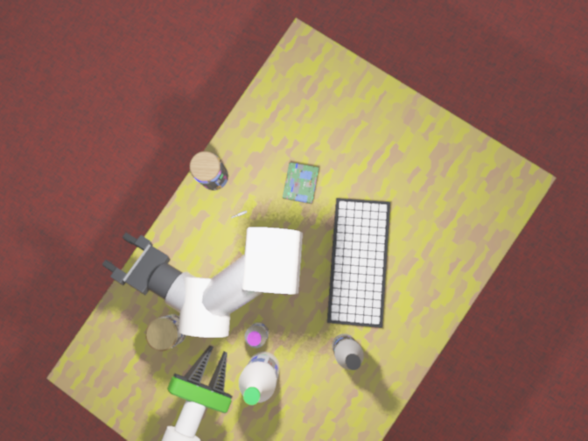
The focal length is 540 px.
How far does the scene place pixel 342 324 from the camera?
127.9 centimetres

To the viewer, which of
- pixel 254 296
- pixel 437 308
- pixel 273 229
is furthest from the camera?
pixel 437 308

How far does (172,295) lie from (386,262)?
0.527 metres

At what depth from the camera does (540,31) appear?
7.023 feet

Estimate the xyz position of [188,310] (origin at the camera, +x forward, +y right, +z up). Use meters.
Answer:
(1.010, -0.201, -0.171)

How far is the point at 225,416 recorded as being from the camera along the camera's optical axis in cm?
127.6

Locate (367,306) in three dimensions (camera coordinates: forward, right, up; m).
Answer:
(1.281, 0.174, -0.204)

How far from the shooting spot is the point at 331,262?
1300 mm

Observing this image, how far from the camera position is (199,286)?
3.305 ft

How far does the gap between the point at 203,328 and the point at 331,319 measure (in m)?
0.382

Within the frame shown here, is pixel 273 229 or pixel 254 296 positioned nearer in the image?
pixel 273 229

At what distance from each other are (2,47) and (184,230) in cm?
148.9

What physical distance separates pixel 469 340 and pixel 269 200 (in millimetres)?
1116

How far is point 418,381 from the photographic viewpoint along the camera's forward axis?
1.276 metres

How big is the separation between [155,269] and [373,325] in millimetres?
536

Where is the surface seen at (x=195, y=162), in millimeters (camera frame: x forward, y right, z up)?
(1199, -222, 131)

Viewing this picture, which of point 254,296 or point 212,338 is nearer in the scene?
point 254,296

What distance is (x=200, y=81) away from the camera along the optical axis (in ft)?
7.052

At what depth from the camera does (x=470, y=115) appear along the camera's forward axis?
2.114 meters

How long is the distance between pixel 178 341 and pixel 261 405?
0.256 m

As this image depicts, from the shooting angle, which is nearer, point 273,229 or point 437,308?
point 273,229

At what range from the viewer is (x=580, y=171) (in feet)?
6.838

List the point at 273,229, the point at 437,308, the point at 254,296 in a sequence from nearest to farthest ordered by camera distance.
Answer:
1. the point at 273,229
2. the point at 254,296
3. the point at 437,308
